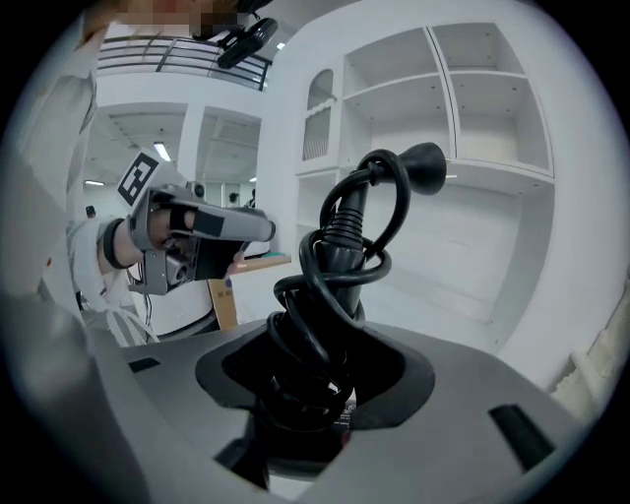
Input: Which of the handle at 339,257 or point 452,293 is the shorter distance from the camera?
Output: the handle at 339,257
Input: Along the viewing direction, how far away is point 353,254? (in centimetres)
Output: ~9 centimetres
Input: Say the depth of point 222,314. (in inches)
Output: ~35 inches
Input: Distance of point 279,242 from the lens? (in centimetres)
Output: ~155 centimetres
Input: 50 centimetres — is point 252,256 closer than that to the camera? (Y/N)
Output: N
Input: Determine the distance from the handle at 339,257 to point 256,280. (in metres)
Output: ~0.64 metres
